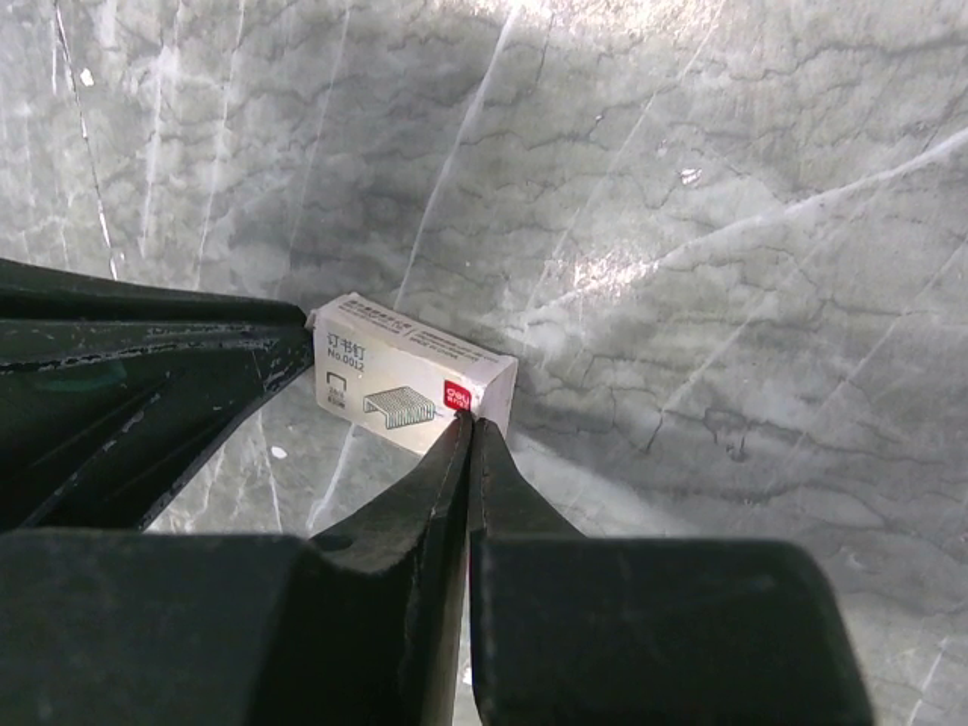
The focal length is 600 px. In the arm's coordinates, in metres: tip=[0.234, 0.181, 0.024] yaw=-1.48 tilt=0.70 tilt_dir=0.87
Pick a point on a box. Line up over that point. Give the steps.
Box: at (398, 377)
Going straight down, the gripper lands at: (501, 412)
Gap right in the image ~ -0.021 m
Gap up in the image ~ 0.012 m
Image right, in the arm's axes = (cos(yaw), sin(yaw)) = (cos(-1.48), sin(-1.48)) = (0.091, -0.996)
Image up, in the arm's axes = (-sin(yaw), cos(yaw)) = (0.996, 0.091)
Move = gap right * image right + gap up * image up = -0.021 * (0.091, -0.996) + 0.012 * (0.996, 0.091) = (0.010, 0.022) m
New position = tip + move = (0.234, 0.181) + (0.010, 0.022) = (0.244, 0.203) m
Length of the move = sqrt(0.010**2 + 0.022**2) = 0.024 m
Already lined up (within 0.02 m)? 0.024 >= 0.02, so no
